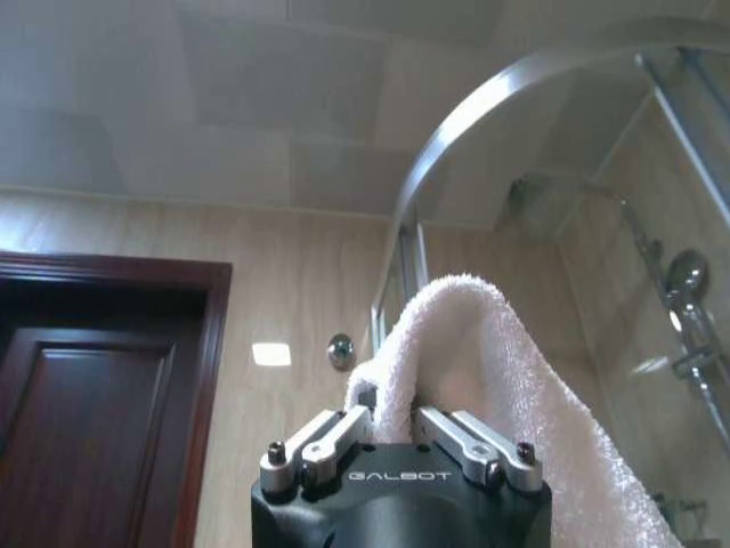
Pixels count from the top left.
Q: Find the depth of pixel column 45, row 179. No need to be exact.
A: Around 1.33 m.
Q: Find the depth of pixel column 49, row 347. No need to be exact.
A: Around 1.25 m.
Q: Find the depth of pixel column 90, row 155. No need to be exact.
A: Around 1.28 m.
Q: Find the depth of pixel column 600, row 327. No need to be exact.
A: Around 1.40 m.
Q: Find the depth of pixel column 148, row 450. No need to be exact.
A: Around 1.16 m.
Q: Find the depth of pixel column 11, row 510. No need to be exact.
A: Around 1.05 m.
